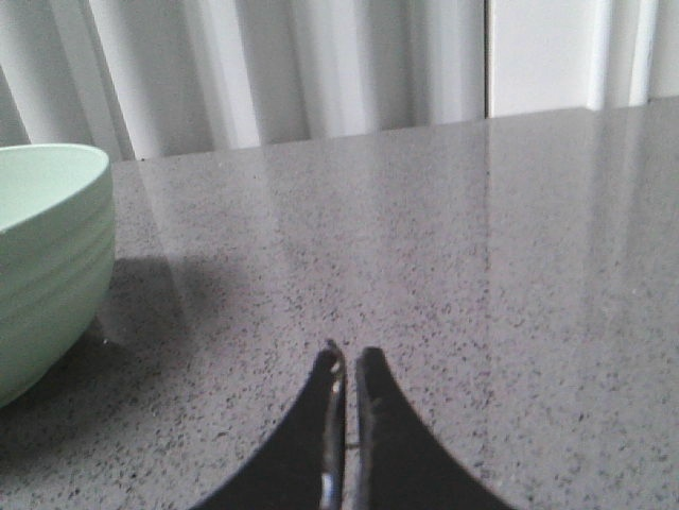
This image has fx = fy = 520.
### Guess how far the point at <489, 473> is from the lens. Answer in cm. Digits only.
18.5

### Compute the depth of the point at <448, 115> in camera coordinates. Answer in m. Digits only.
0.656

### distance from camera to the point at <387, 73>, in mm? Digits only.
636

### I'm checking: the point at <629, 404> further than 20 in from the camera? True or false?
False

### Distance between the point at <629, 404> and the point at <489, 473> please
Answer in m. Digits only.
0.067

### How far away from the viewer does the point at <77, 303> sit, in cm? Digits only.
23.2

